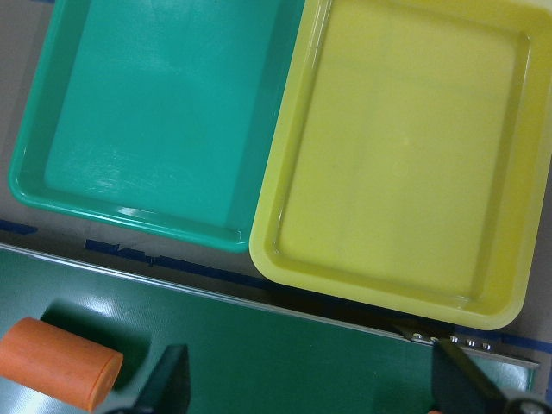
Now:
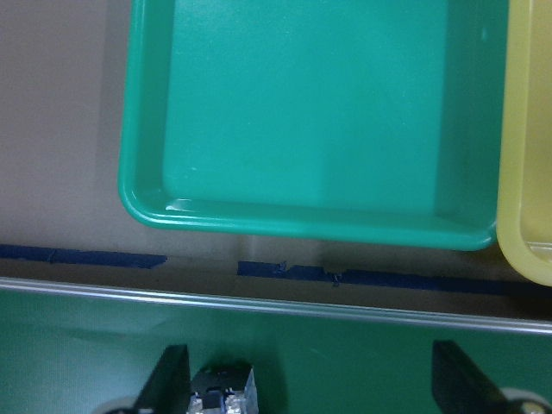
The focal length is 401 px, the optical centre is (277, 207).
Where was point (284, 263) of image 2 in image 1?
[117, 245]
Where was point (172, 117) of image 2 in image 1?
[59, 133]
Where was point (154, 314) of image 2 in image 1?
[2, 256]
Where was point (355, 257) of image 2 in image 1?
[167, 248]
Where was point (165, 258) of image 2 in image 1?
[36, 229]
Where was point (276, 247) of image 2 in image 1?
[114, 233]
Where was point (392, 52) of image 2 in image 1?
[215, 114]
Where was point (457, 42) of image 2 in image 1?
[260, 115]
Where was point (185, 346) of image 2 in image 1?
on the gripper
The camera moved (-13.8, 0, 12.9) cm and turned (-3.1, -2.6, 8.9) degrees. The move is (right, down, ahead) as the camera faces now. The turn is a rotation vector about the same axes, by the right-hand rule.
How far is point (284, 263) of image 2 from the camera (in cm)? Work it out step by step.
Same point in image 1: (117, 245)
Lens distortion: small
Corrected for the turn = (117, 245) rotated by (3.1, 2.6, -8.9) degrees = (144, 245)
Disparity in x = 144 - 284 = -140 px
Pixels from centre = 144 - 277 = -133 px
Depth = (focal length * move right - pixels from centre * move ahead) / disparity = (401 * (-13.8) - (-133) * 12.9) / (-140) = (-5533.8 - (-1715.7)) / (-140) = -3818.1 / (-140) = 27.3 cm
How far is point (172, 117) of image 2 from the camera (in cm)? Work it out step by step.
Same point in image 1: (59, 133)
Lens distortion: small
Corrected for the turn = (59, 133) rotated by (3.1, 2.6, -8.9) degrees = (70, 145)
Disparity in x = 70 - 172 = -102 px
Pixels from centre = 70 - 277 = -207 px
Depth = (focal length * move right - pixels from centre * move ahead) / disparity = (401 * (-13.8) - (-207) * 12.9) / (-102) = (-5533.8 - (-2670.3)) / (-102) = -2863.5 / (-102) = 28.1 cm
